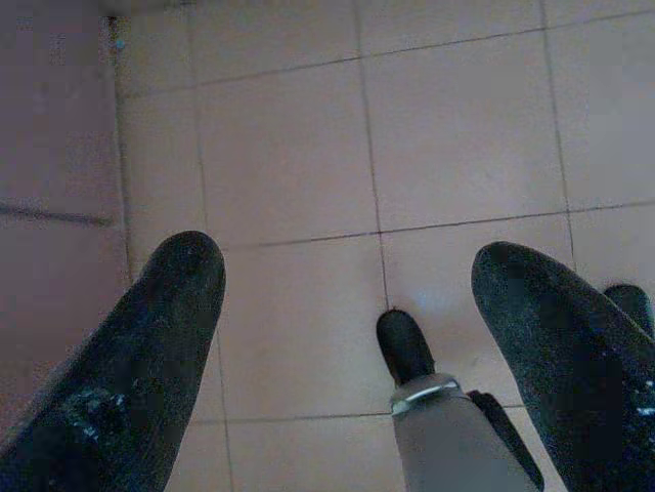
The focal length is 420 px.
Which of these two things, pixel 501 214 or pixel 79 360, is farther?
pixel 501 214

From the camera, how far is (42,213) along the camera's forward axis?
0.538m

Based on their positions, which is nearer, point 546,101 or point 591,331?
point 591,331

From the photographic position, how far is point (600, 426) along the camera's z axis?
0.208ft

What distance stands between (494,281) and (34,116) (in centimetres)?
63.1

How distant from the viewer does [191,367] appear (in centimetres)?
8.2

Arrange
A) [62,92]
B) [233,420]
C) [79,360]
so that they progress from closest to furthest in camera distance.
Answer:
[79,360]
[62,92]
[233,420]

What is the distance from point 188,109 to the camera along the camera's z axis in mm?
722

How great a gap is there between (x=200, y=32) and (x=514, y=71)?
532mm

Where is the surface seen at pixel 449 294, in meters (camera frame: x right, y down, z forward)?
(0.190, 0.075, 0.653)

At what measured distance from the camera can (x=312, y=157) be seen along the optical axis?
68.7 centimetres

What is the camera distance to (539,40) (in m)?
0.635

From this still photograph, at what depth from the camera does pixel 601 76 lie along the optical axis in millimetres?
623

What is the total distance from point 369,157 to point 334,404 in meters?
0.408

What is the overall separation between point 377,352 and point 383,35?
51.4cm

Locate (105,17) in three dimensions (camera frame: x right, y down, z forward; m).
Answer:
(-0.380, -0.391, 0.699)

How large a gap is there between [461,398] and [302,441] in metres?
0.426

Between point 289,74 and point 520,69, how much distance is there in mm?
370

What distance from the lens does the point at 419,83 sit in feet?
2.173

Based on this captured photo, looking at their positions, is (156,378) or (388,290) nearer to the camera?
(156,378)

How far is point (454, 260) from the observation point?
2.138ft

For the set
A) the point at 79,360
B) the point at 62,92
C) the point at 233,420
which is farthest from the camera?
the point at 233,420

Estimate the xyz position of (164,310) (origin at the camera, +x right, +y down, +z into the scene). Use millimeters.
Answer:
(-28, 11, 71)
